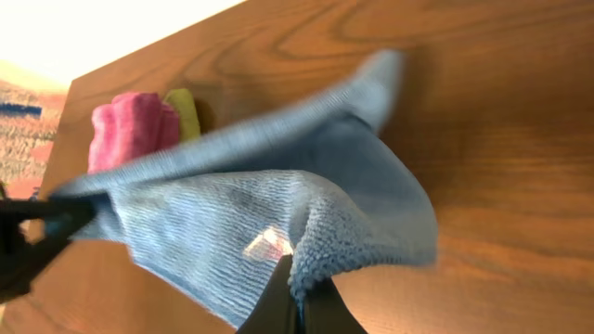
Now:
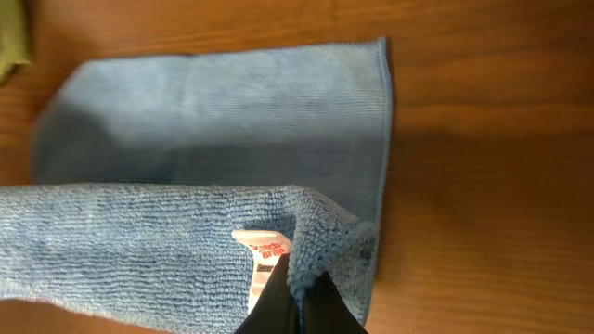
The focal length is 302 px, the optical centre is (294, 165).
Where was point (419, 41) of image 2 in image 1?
[552, 192]
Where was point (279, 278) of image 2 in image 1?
on the gripper
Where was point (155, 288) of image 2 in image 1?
out of view
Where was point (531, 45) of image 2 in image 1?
out of view
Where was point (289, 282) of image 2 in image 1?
on the gripper
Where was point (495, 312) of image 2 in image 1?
out of view
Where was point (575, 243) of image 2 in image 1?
out of view
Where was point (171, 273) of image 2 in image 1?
out of view
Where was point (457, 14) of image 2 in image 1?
[592, 171]
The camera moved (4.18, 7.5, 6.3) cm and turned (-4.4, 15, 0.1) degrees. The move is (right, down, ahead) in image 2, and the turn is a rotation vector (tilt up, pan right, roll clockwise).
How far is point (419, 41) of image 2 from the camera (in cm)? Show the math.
Same point in image 1: (552, 192)
Lens distortion: small
With the camera's turn undone = (552, 192) rotated by (4.4, -15, -0.1) degrees = (438, 166)
Shift in y = 166 - 41 = 125 px
Pixels from centre = 166 - 165 = 1 px
Depth = (focal length · move down - pixels from centre · move ahead) / shift = (302 · 7.5 - 1 · 6.3) / 125 = (2265 - 6.3) / 125 = 2258.7 / 125 = 18.1 cm
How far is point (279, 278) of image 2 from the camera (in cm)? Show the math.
Same point in image 1: it moves with the camera, so can't triangulate
Depth ≈ 7.4 cm
